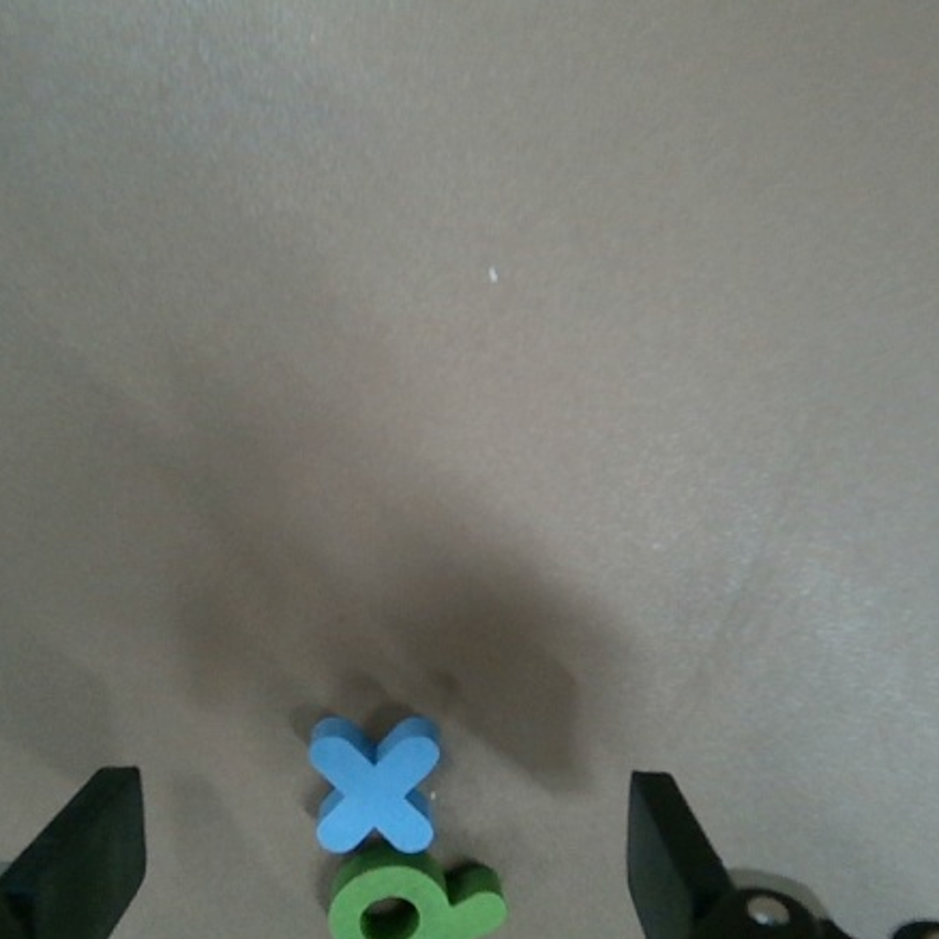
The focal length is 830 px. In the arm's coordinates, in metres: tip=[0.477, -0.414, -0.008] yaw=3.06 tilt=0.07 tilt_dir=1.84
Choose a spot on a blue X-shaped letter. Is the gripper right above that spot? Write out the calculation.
Blue X-shaped letter: at (376, 796)
Where the gripper would land: (385, 820)
Offset right in the picture ≈ -0.002 m
Offset up in the picture ≈ 0.009 m
Picture right, in the arm's axes = (cos(yaw), sin(yaw)) = (cos(3.06), sin(3.06)) = (-0.997, 0.082)
Picture up, in the arm's axes = (-sin(yaw), cos(yaw)) = (-0.082, -0.997)
Move = offset right × picture right + offset up × picture up = -0.002 × (-0.997, 0.082) + 0.009 × (-0.082, -0.997) = (0.001, -0.009) m
Goal = tip + move = (0.477, -0.414) + (0.001, -0.009) = (0.478, -0.423) m
Length of the move = √(0.001² + (-0.009)²) = 0.009 m
Lined up (within 0.02 m)? 0.009 < 0.02, so yes
